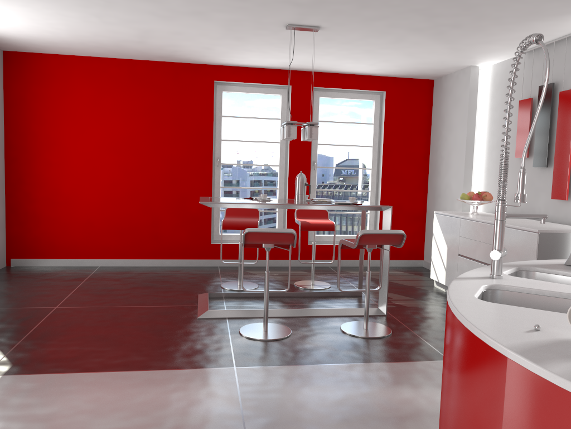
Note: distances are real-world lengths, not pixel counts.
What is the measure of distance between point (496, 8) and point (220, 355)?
3.36 meters

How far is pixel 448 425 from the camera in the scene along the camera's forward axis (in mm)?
1527

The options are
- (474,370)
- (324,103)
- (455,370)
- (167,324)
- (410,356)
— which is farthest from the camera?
(324,103)

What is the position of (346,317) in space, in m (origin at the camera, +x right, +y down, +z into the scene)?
(0.54, 0.92, 4.41)

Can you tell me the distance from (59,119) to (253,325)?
382 cm

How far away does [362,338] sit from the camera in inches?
152

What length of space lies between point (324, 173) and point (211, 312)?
3.10 m

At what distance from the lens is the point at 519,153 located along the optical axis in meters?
5.18

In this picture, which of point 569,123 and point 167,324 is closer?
point 167,324

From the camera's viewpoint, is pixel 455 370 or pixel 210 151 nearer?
pixel 455 370

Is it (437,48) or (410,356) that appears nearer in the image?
(410,356)

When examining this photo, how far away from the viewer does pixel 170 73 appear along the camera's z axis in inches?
245

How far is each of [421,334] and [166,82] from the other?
4.32 m

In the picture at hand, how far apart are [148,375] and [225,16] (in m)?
3.00

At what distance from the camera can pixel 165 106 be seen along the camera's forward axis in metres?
6.25

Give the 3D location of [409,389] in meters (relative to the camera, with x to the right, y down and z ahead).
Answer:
(0.75, 1.05, 2.98)

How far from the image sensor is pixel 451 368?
1516 mm

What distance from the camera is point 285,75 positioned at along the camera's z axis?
646cm

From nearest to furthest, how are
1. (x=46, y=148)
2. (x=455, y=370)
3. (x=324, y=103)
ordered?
(x=455, y=370) < (x=46, y=148) < (x=324, y=103)

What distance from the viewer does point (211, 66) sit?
20.7 ft

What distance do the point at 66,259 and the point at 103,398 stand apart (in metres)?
3.92

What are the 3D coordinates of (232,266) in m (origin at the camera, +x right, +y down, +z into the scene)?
(-0.71, 0.69, 6.55)

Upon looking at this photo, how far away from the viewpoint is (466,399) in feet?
4.47
